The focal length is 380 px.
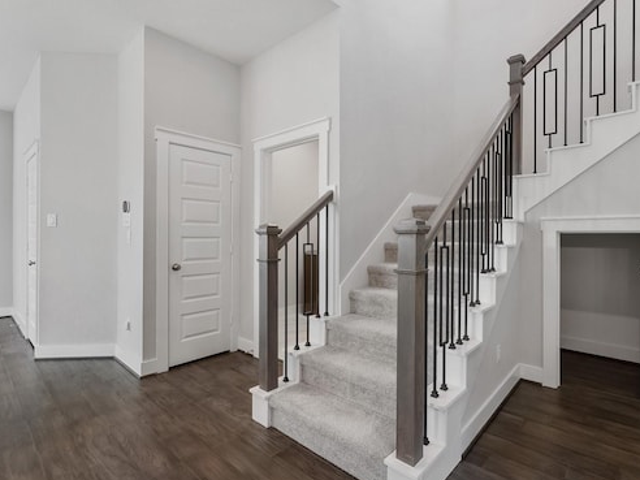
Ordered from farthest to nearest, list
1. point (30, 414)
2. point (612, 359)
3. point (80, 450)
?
point (612, 359)
point (30, 414)
point (80, 450)

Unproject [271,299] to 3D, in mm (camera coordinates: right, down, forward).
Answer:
(-324, 407, 2607)

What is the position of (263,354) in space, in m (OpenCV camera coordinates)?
(-0.38, 0.78, 2.62)

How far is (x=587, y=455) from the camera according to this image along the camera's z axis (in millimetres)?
2113

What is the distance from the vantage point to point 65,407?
2941 mm

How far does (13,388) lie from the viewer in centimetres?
332

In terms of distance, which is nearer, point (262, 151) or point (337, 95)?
point (337, 95)

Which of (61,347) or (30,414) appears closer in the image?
(30,414)

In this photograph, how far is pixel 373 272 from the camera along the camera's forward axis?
128 inches

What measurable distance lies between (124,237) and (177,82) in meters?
1.59

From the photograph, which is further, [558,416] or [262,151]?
[262,151]

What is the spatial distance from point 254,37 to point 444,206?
2624 millimetres

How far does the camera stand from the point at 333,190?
120 inches

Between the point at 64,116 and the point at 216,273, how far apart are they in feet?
7.26

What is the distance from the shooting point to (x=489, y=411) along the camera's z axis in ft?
8.35

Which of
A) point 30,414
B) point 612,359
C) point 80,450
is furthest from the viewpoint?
point 612,359

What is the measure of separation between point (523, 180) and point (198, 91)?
3.14 meters

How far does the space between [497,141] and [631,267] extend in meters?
2.10

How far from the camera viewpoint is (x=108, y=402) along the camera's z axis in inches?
118

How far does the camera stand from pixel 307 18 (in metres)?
3.21

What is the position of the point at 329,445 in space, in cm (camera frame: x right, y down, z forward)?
(6, 119, 220)

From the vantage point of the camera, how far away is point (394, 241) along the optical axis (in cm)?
351

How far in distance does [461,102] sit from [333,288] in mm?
2982
